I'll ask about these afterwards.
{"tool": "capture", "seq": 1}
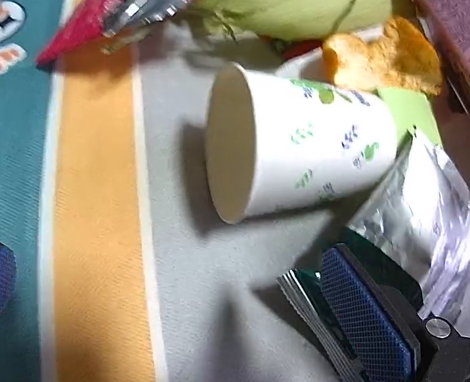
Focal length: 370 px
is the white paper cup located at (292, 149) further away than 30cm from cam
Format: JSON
{"answer": false}
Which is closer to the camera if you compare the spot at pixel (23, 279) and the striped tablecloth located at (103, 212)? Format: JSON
{"answer": "spot at pixel (23, 279)"}
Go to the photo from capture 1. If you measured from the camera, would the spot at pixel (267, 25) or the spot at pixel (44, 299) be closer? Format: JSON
{"answer": "spot at pixel (44, 299)"}
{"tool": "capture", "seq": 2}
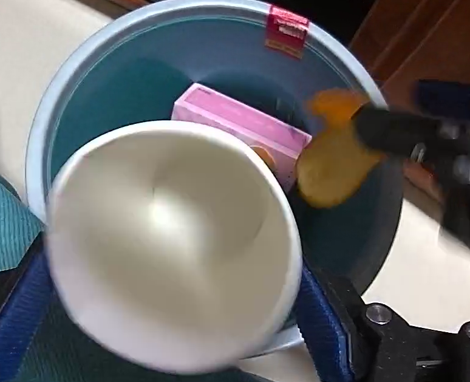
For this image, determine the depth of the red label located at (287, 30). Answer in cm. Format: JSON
{"answer_cm": 24.8}
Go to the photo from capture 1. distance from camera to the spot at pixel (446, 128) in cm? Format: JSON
{"answer_cm": 21.5}
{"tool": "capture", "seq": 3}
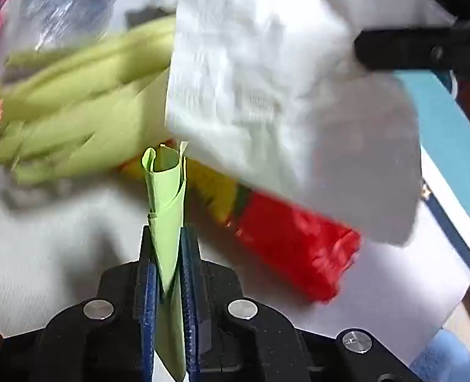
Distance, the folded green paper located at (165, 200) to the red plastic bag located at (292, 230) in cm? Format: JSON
{"answer_cm": 10.9}
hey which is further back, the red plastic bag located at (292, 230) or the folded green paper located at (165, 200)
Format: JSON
{"answer": "red plastic bag"}
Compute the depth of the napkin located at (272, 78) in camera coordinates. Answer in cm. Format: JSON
{"answer_cm": 15.0}
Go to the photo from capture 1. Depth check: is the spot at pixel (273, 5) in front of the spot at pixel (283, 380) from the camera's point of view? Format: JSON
{"answer": false}
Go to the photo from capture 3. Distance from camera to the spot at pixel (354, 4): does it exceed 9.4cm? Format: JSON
{"answer": true}
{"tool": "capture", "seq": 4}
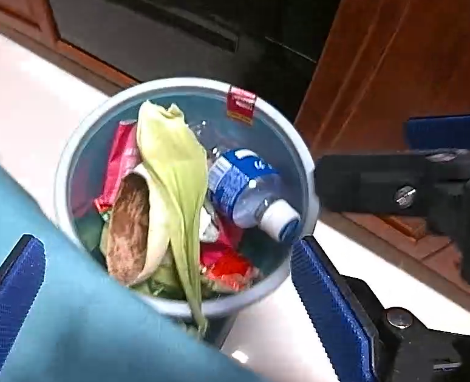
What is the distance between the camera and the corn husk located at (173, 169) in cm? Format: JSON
{"answer_cm": 33.7}
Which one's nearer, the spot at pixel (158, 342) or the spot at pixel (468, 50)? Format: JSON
{"answer": "spot at pixel (158, 342)"}
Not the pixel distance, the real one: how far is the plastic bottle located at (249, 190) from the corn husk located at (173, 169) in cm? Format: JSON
{"answer_cm": 7.3}
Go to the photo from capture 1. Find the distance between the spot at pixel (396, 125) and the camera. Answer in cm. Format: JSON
{"answer_cm": 18.2}
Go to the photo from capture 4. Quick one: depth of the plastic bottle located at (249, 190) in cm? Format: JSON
{"answer_cm": 32.6}
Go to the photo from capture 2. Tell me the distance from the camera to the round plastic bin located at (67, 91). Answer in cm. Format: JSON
{"answer_cm": 21.1}
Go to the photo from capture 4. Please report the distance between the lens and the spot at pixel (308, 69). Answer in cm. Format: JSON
{"answer_cm": 49.1}
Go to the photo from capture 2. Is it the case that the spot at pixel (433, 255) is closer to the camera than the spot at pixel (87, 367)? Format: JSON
{"answer": false}
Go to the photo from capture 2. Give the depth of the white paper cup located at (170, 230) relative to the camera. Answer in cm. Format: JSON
{"answer_cm": 12.3}
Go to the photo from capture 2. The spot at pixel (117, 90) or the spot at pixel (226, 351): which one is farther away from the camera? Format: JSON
{"answer": "spot at pixel (117, 90)"}
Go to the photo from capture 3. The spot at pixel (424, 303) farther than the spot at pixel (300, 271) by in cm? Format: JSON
{"answer_cm": 4.3}
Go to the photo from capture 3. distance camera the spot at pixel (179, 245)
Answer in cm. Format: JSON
{"answer_cm": 10.9}
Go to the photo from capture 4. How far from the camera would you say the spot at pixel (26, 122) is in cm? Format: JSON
{"answer_cm": 80.1}
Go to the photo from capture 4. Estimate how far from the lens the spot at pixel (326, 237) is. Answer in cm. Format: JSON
{"answer_cm": 78.0}
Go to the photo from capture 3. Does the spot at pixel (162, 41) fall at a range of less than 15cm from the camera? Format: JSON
{"answer": false}
